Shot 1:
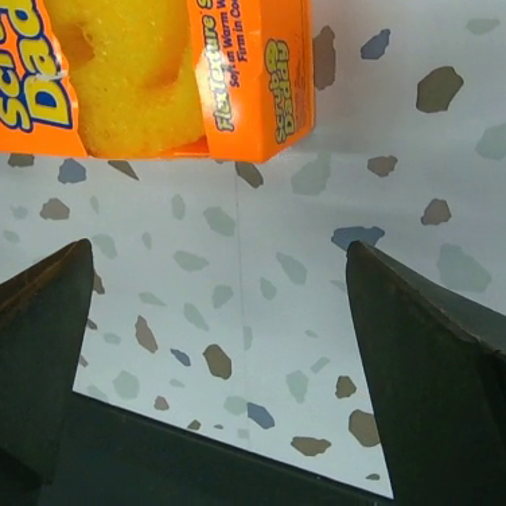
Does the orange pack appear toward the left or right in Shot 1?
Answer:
left
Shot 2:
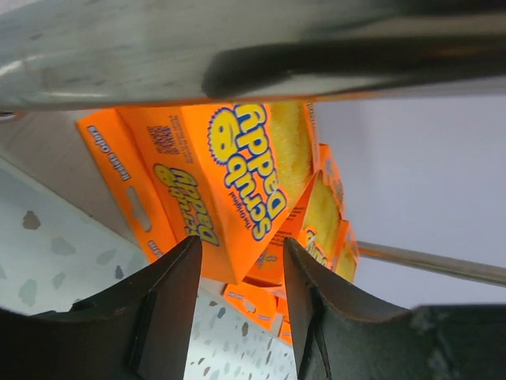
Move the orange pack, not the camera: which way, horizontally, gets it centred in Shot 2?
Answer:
right
